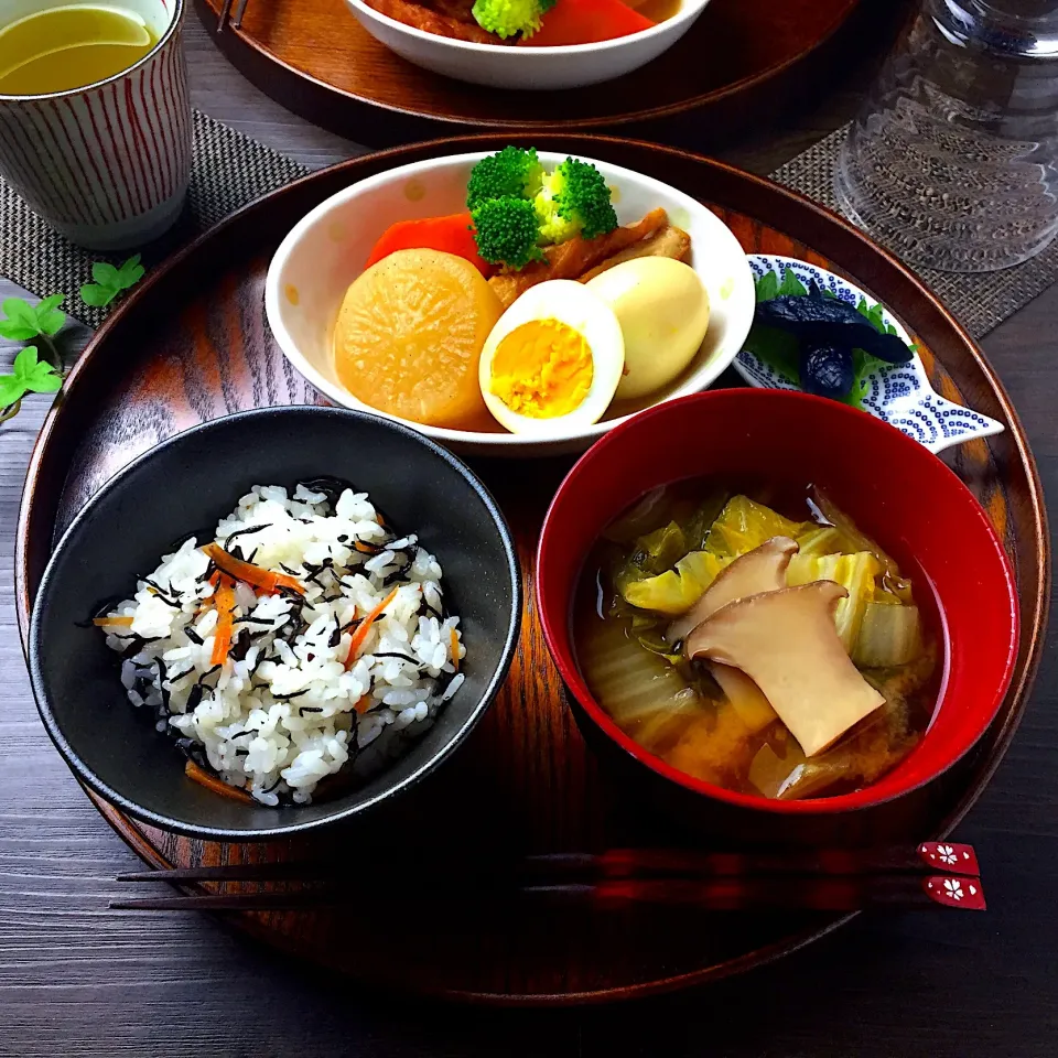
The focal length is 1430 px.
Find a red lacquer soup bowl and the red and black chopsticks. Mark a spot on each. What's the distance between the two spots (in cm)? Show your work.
Red lacquer soup bowl: at (854, 485), depth ≈ 37.9 cm
Red and black chopsticks: at (626, 882), depth ≈ 35.3 cm
Offset across the image ≈ 11.6 cm
Depth offset = 37.9 - 35.3 = 2.6 cm
Total distance = √(offset across the image² + depth offset²) = √(11.6² + 2.6²) = 11.9 cm
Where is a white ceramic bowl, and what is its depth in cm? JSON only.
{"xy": [443, 194], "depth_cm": 47.5}
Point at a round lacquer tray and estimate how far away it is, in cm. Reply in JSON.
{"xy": [526, 730], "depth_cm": 38.9}
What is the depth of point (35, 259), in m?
0.496
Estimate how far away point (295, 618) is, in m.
0.371
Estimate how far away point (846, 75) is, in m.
0.567
